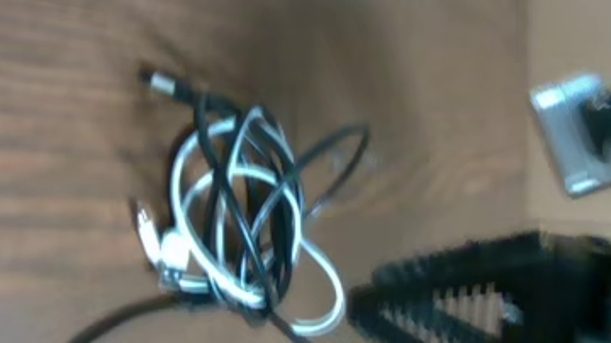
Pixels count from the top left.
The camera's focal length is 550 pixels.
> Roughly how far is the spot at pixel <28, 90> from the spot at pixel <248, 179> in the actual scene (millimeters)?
~127 millimeters
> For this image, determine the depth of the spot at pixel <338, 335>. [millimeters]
~411 millimeters
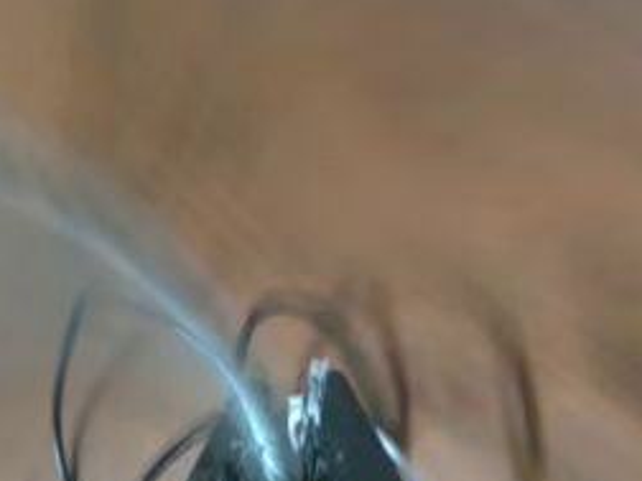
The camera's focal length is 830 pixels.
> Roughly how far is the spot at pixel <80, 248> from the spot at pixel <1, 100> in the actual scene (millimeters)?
~126 millimeters
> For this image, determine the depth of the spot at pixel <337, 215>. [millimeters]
~354 millimeters
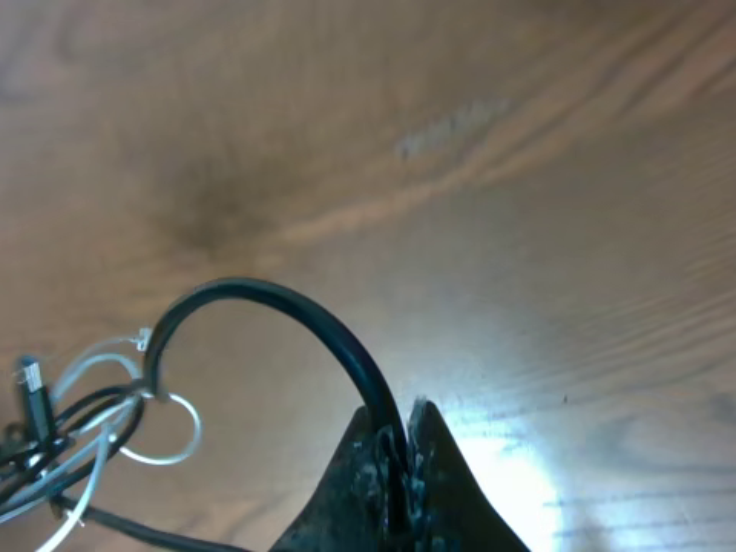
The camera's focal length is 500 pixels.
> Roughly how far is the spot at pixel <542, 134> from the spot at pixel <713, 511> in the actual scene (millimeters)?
~271 millimeters
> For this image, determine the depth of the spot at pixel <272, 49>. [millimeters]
~382 millimeters
